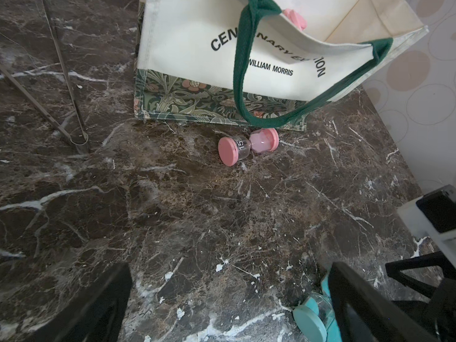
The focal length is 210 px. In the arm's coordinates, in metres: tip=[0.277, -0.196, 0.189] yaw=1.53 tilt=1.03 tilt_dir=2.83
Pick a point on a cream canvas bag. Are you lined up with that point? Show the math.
Cream canvas bag: pixel (198, 44)
Spot straight below the gripper: (165, 277)
Gap right in the picture ~ -0.016 m (as if seen from straight overhead; perspective puts the point's pixel right of the landing spot)
Gap up in the picture ~ 0.212 m
Picture right, in the arm's axes = (cos(yaw), sin(yaw)) = (cos(1.53), sin(1.53)) = (0.041, 0.999)
Picture up, in the arm's axes = (-sin(yaw), cos(yaw)) = (-0.999, 0.041)
Move = gap right * picture right + gap up * picture up = -0.016 * (0.041, 0.999) + 0.212 * (-0.999, 0.041) = (-0.212, -0.007) m
New position = tip + move = (0.277, -0.196) + (-0.212, -0.007) = (0.065, -0.203) m
Distance to move = sqrt((-0.212)**2 + (-0.007)**2) = 0.212 m
Lined up (within 0.02 m)? 0.212 >= 0.02, so no
